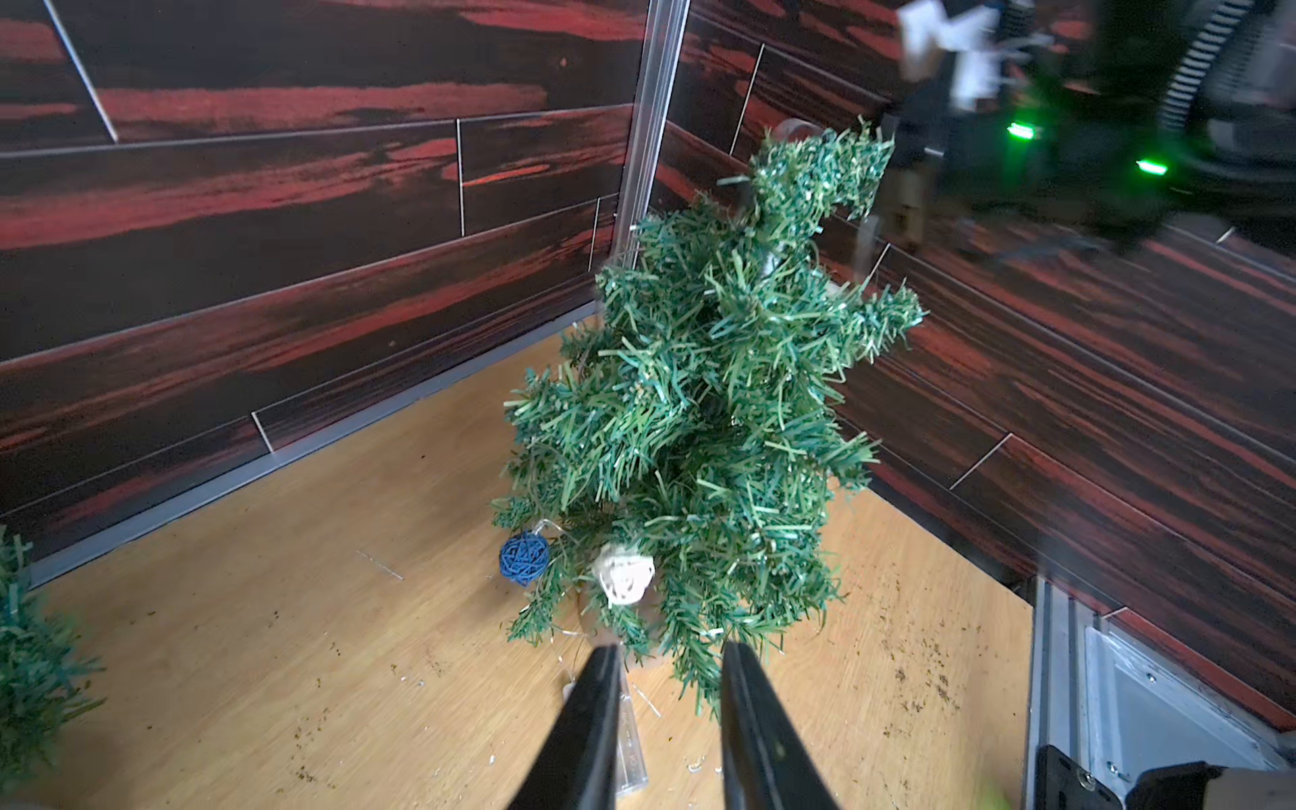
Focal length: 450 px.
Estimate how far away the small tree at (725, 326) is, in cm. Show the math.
Physical size ~ 26.4 cm
Edge pixels: (628, 653), (781, 140)
Apparent size = sqrt((781 - 628)**2 + (653 - 140)**2) = 535 px
Distance from the camera = focal length * physical size / apparent size = 450 * 26.4 / 535 = 22.2 cm
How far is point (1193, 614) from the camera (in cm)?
50.4
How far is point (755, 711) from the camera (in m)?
0.070
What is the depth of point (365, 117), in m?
0.357
